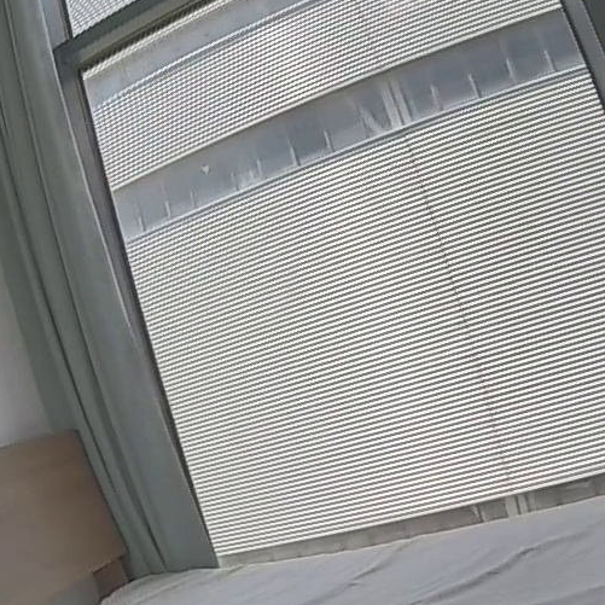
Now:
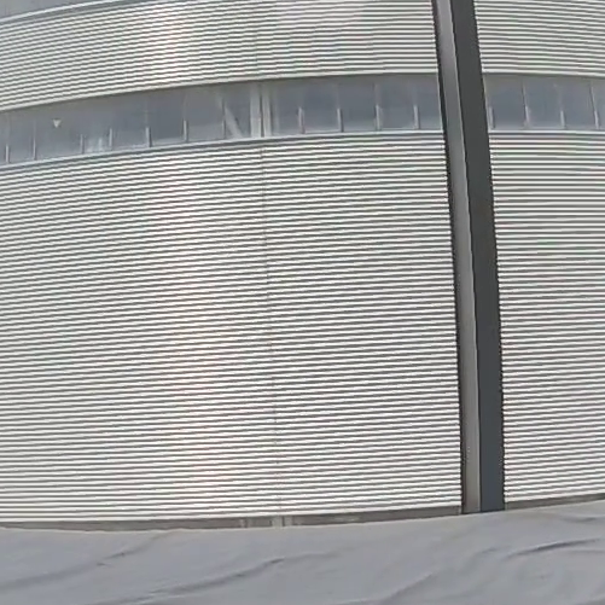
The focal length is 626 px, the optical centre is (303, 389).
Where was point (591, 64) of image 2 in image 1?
out of view
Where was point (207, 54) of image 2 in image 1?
[327, 62]
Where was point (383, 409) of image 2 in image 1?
[599, 364]
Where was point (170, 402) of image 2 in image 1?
[386, 409]
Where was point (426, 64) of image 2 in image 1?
[547, 4]
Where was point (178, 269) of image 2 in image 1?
[362, 279]
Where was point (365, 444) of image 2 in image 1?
[589, 409]
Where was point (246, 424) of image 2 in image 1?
[466, 414]
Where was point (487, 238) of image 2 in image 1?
out of view
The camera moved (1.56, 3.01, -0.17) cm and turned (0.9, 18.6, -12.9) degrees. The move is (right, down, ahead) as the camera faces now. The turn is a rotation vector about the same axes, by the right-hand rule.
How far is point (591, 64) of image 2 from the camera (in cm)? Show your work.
In image 1: out of view, so can't triangulate
Depth by eye ≈ 146.6 cm
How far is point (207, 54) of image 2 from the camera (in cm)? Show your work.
In image 1: (327, 62)
Lens distortion: too large to triangulate
Depth by eye ≈ 157.0 cm
